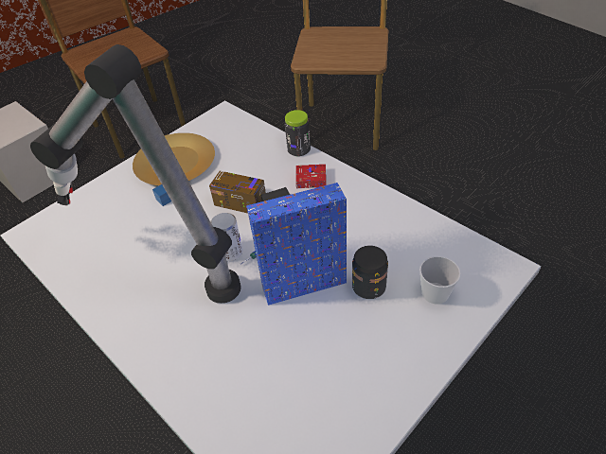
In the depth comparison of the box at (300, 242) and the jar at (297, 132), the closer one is the box.
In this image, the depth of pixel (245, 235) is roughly 4.6 ft.
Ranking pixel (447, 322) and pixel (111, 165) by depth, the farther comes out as pixel (111, 165).
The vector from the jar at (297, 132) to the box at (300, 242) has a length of 1.8 ft.
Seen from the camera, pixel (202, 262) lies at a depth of 3.8 ft.
